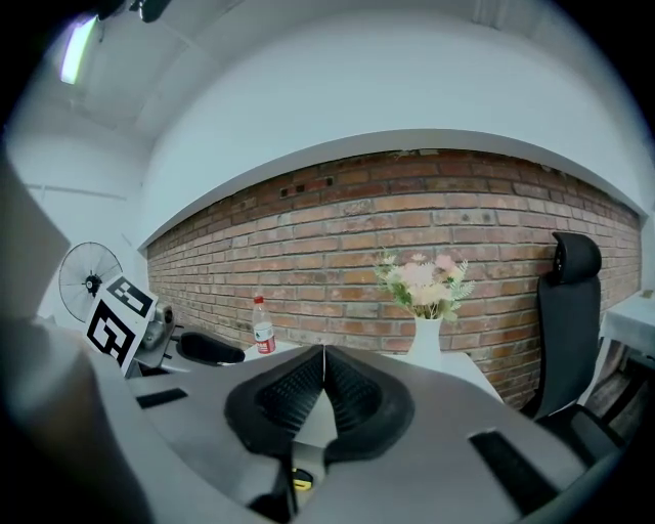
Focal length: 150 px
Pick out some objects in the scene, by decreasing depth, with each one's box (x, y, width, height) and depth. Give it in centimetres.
1. plastic bottle: [253, 296, 22, 58], 45.6 cm
2. white vase: [403, 317, 39, 53], 26.9 cm
3. pink flower bouquet: [376, 253, 97, 68], 25.4 cm

